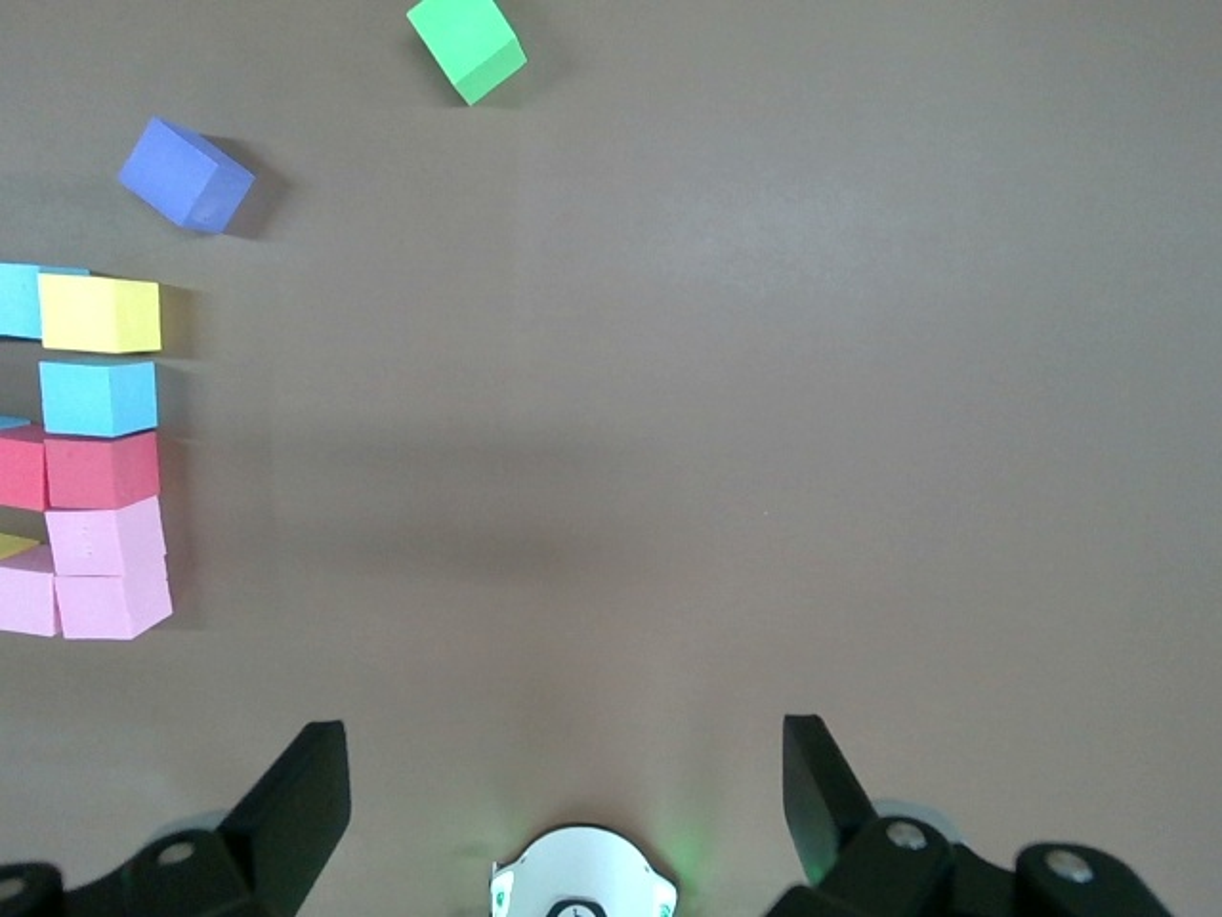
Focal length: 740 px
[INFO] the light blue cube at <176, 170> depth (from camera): 57.7 centimeters
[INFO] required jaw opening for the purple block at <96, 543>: 5.8 centimeters
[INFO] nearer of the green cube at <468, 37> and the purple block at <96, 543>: the green cube
